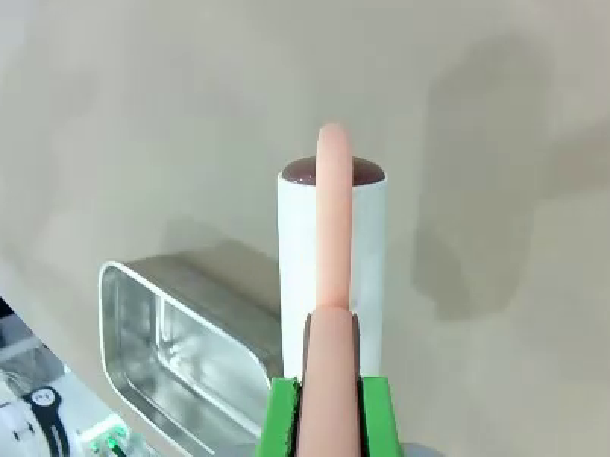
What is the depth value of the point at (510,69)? About 24.2cm.
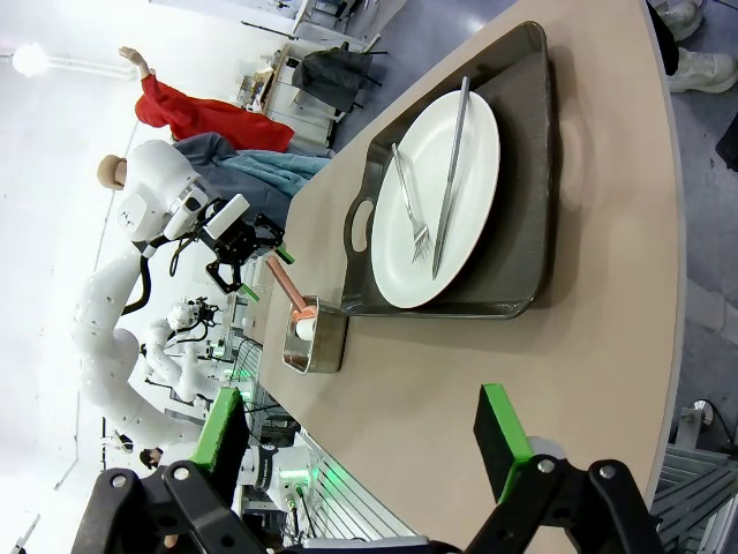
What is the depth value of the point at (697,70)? About 90.1cm.
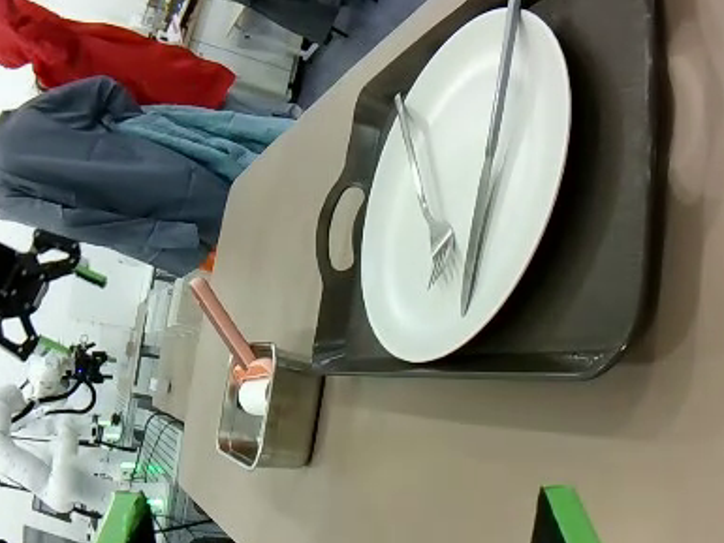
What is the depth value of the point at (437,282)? About 48.0cm.
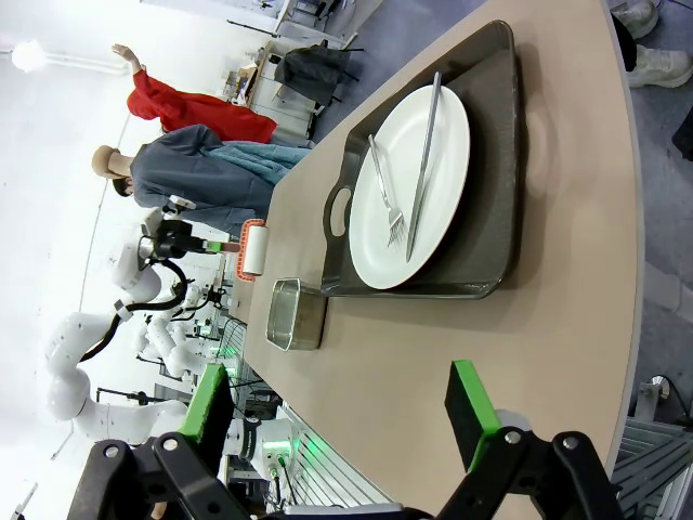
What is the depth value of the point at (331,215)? About 73.7cm.
